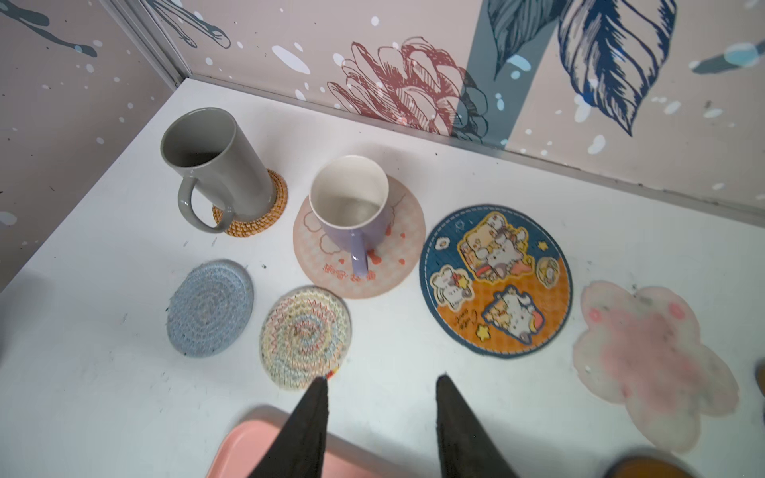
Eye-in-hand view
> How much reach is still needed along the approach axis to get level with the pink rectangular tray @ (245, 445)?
9.3 centimeters
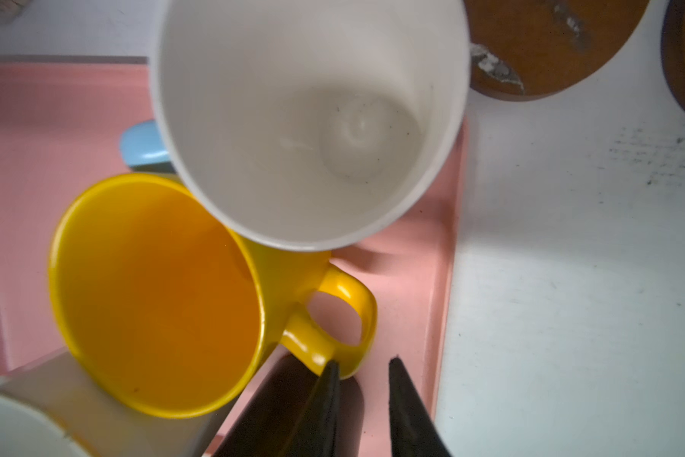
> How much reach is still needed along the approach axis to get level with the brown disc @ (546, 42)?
10.3 centimeters
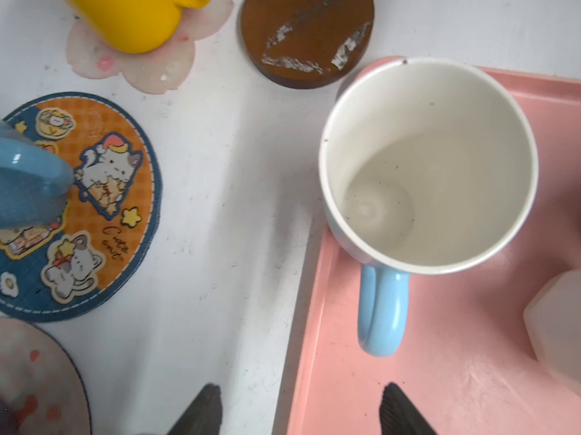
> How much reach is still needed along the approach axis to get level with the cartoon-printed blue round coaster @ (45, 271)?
13.0 centimeters
